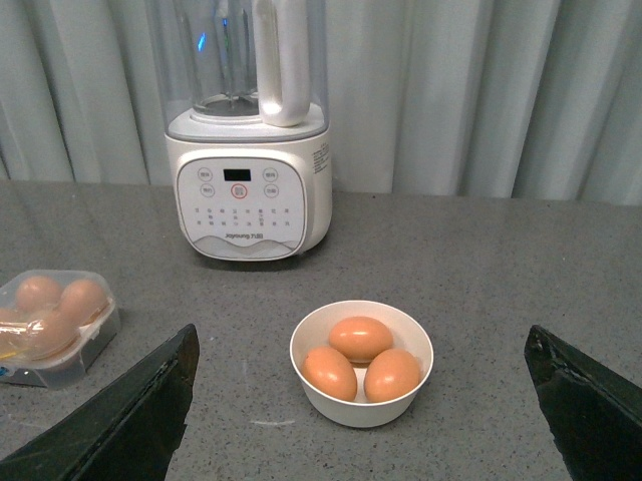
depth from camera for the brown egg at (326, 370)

approx. 320 millimetres

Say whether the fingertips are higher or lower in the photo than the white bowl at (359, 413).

higher

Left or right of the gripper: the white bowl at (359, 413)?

right

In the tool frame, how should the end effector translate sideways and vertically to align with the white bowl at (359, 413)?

right by 20 millimetres, down by 189 millimetres

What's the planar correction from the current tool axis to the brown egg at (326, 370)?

left by 5 millimetres, down by 177 millimetres

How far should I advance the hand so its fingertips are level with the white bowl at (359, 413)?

approx. 120 millimetres

